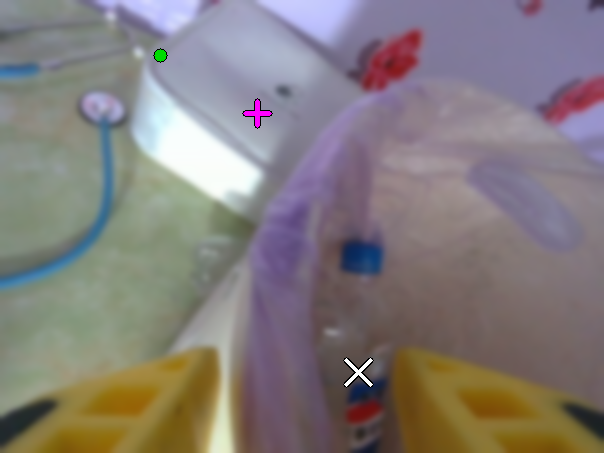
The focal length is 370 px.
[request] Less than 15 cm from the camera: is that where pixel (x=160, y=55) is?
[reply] no
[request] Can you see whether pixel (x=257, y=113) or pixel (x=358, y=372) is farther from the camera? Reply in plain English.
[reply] That's pixel (x=257, y=113).
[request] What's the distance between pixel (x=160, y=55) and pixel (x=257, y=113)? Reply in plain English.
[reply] It comes to 10.9 cm.
